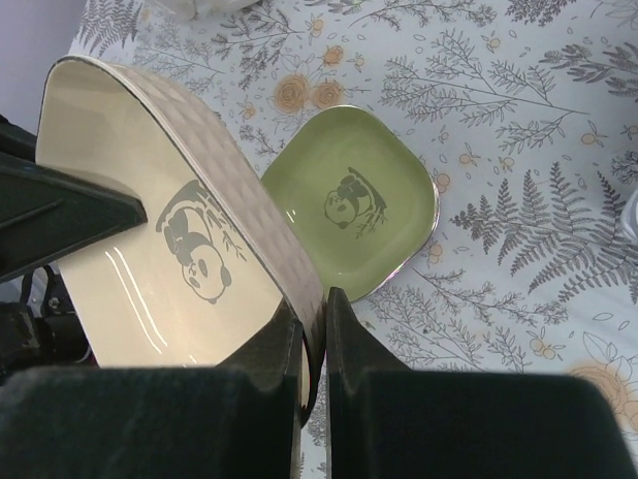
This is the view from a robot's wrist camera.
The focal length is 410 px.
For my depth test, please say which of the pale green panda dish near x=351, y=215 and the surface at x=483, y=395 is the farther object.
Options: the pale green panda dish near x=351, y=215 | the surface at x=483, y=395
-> the pale green panda dish near x=351, y=215
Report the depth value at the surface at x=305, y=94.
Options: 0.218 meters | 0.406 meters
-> 0.406 meters
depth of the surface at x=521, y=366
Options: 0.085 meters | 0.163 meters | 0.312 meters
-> 0.312 meters
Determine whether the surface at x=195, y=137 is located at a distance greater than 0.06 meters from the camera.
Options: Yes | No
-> Yes
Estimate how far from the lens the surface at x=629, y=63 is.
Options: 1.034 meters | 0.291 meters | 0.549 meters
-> 0.291 meters
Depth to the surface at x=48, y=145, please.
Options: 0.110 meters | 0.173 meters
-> 0.173 meters
